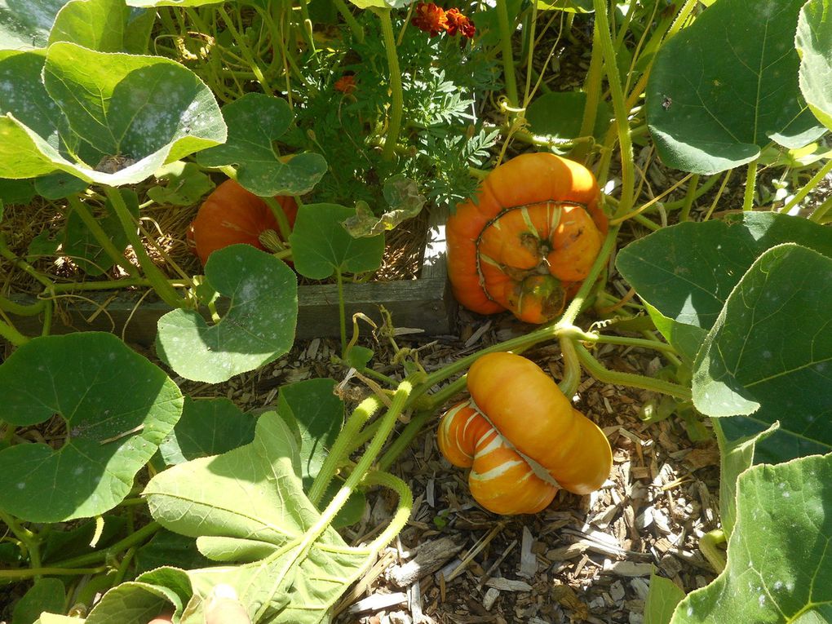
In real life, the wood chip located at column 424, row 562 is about 0.1 metres long.
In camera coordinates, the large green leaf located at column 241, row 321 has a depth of 1.2 metres.
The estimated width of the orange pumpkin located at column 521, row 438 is 0.2 metres.
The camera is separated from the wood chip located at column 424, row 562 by 1.3 metres.
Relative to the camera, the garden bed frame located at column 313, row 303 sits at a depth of 1.5 metres.
